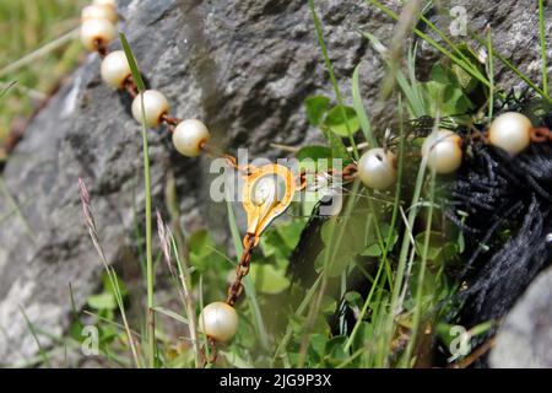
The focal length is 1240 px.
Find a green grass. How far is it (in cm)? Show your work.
Position in the image: (147, 205)
Endpoints: (120, 33), (155, 365)
Apparent span = √((155 - 120)² + (365 - 33)²) = 334 px
Real span ≈ 6.2 cm
Distance = focal length × real span / apparent span = 1240 × 6.2 / 334 = 23.0 cm
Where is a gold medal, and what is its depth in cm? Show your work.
Position in the image: (266, 195)
Endpoints: (250, 235), (280, 165)
Apparent span = √((280 - 250)² + (235 - 165)²) = 76 px
Real span ≈ 1.5 cm
Distance = focal length × real span / apparent span = 1240 × 1.5 / 76 = 24.5 cm
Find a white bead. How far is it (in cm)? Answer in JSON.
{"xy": [443, 151], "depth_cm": 22.7}
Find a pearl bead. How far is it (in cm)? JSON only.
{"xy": [510, 132], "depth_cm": 22.4}
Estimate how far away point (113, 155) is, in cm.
28.0
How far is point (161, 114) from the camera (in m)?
0.266
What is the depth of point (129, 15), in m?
0.284
